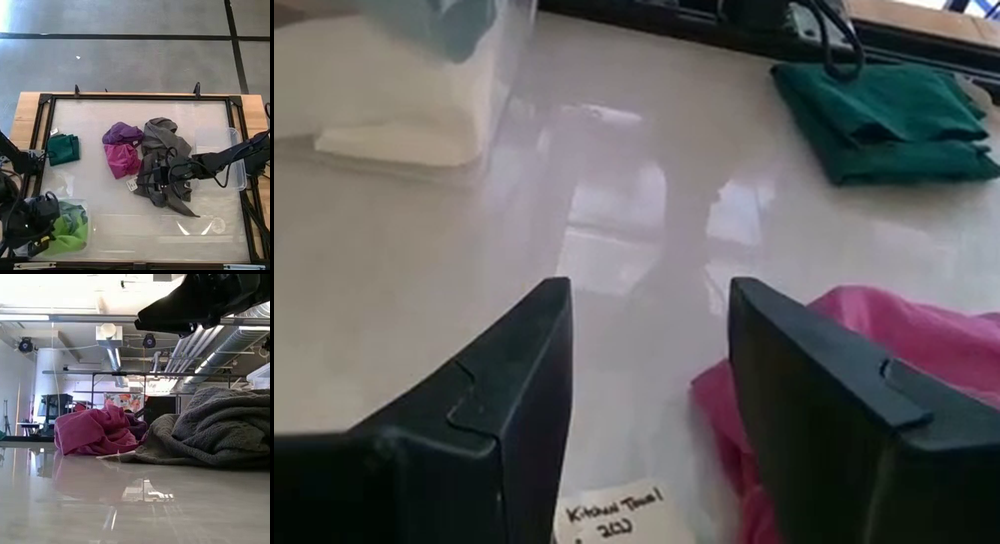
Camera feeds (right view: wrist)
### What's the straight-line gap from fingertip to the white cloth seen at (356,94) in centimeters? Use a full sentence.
The gap between the jaw tips and the white cloth seen at (356,94) is about 25.8 cm.

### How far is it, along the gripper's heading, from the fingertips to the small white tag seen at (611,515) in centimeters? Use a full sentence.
The fingertips would come level with the small white tag seen at (611,515) after a forward move of 8.3 cm.

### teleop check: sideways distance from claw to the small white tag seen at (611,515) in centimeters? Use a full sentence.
The side-to-side move that centers the gripper on the small white tag seen at (611,515) is 0.5 cm to the left.

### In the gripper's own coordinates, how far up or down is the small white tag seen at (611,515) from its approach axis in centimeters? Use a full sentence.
The vertical component of the small white tag seen at (611,515)'s offset from the gripper axis, in the wrist image, is 14.0 cm down.

